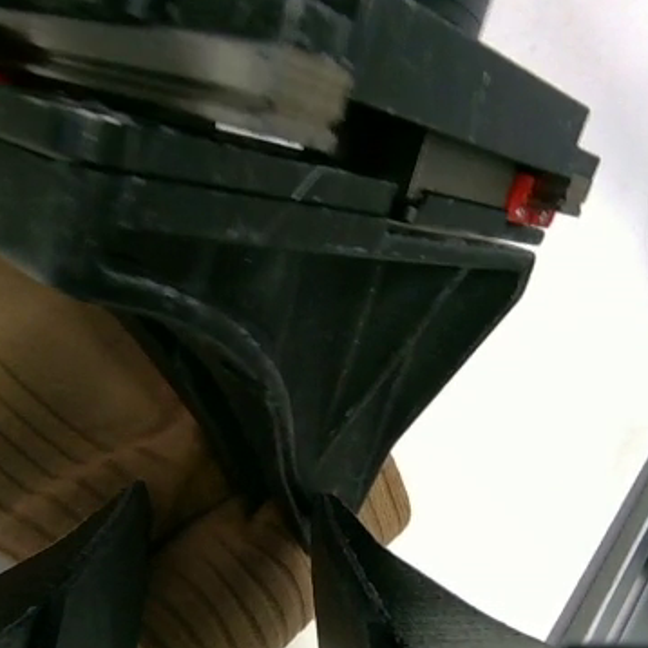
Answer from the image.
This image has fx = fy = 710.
required lateral move for the tan-brown sock located at column 8, row 399: left
the tan-brown sock located at column 8, row 399 forward offset from fingertips along the gripper's pointing direction (centimeters): 2.0
